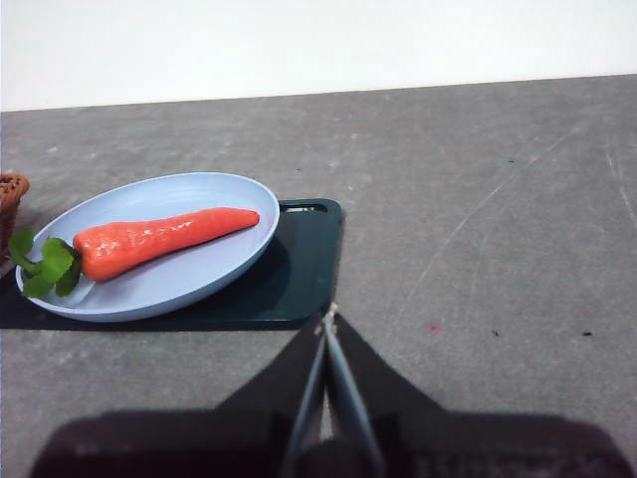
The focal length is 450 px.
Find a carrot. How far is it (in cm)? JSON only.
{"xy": [111, 248], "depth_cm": 32.1}
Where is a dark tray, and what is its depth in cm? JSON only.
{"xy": [286, 288], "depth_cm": 32.2}
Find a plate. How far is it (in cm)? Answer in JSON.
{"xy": [177, 279], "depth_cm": 33.5}
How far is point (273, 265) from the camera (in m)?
0.347
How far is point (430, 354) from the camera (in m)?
0.266
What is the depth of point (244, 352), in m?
0.281
